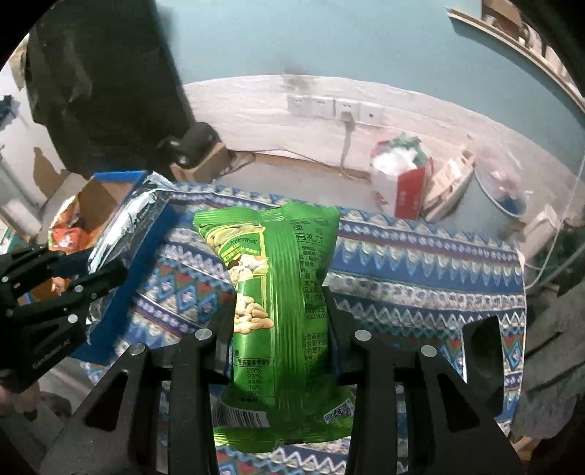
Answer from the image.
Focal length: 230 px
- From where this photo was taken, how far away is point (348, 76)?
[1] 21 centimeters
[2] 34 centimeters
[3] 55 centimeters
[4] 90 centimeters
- [3] 55 centimeters
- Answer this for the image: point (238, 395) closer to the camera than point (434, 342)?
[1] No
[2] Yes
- [2] Yes
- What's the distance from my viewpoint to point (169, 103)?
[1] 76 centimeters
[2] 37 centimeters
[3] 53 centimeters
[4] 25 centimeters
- [1] 76 centimeters
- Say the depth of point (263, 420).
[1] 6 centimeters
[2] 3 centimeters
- [1] 6 centimeters
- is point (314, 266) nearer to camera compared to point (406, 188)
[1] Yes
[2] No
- [1] Yes
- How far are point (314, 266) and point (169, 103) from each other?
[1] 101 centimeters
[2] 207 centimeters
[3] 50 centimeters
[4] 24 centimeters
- [1] 101 centimeters
